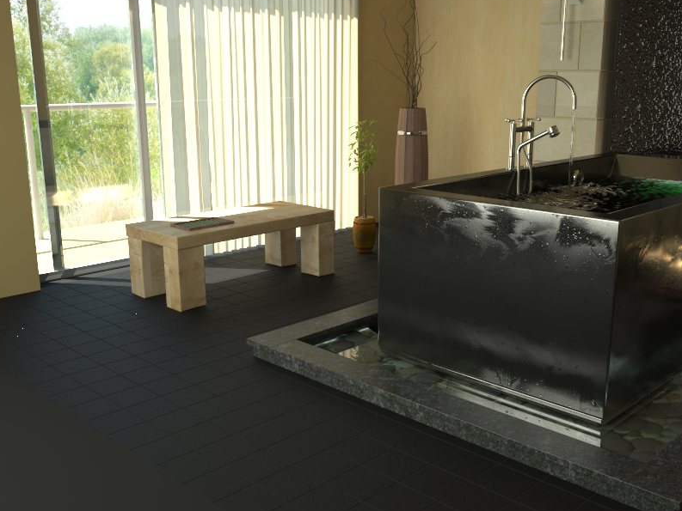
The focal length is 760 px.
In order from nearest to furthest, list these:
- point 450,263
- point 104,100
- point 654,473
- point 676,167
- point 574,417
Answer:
point 654,473
point 574,417
point 450,263
point 676,167
point 104,100

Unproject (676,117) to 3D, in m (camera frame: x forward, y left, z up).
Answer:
(4.60, -2.05, 0.85)

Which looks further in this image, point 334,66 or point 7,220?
point 334,66

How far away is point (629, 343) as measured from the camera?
8.72ft

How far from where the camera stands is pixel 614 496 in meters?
2.20

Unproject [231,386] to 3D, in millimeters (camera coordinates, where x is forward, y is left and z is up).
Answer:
(3056, 436, -523)

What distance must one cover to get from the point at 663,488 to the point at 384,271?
1463 millimetres

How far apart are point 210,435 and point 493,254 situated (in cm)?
121

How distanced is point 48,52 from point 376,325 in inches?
97.8

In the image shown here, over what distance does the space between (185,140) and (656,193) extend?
285 centimetres

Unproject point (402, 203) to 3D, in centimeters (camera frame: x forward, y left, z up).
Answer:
(311, -25, 21)

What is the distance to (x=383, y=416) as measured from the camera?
2.76 meters

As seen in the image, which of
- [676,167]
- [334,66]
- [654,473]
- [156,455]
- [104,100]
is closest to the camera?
[654,473]

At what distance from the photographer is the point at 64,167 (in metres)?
4.61

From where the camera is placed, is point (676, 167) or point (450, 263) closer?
point (450, 263)

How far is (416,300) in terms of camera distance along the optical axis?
3139 millimetres

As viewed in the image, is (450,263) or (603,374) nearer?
(603,374)

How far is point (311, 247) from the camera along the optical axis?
4.68m

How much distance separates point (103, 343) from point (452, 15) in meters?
3.91

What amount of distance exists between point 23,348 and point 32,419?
0.81 m

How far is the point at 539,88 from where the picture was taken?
5.22 m

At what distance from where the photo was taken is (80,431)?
268 centimetres

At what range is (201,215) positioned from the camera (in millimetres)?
4507
